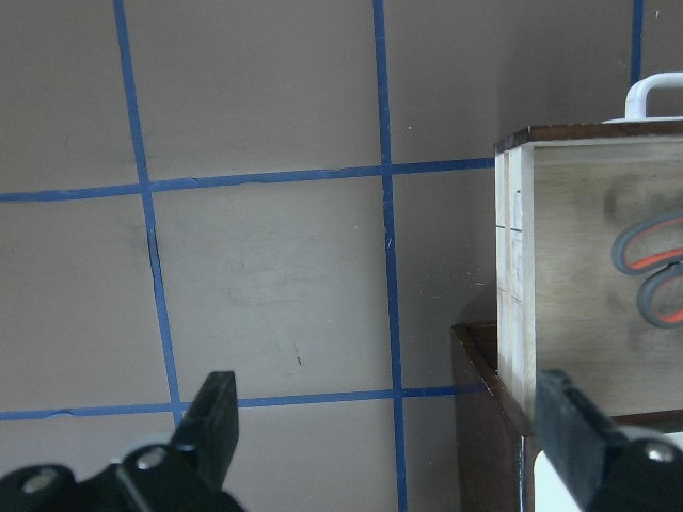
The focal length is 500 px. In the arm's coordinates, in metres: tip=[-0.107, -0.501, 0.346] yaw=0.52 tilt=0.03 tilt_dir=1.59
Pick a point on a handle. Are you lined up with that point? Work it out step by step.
Handle: pixel (665, 80)
Where the gripper would land: (365, 230)
Offset right in the picture ≈ 0.200 m
Offset up in the picture ≈ 0.117 m
Picture right, in the arm's axes = (cos(yaw), sin(yaw)) = (cos(0.52), sin(0.52)) = (0.868, 0.497)
Picture up, in the arm's axes = (-sin(yaw), cos(yaw)) = (-0.497, 0.868)
Move = offset right × picture right + offset up × picture up = 0.200 × (0.868, 0.497) + 0.117 × (-0.497, 0.868) = (0.115, 0.201) m
Target = tip + move = (-0.107, -0.501) + (0.115, 0.201) = (0.008, -0.300) m
Length of the move = √(0.115² + 0.201²) = 0.232 m
Lined up (within 0.02 m)? 0.232 ≥ 0.02, so no
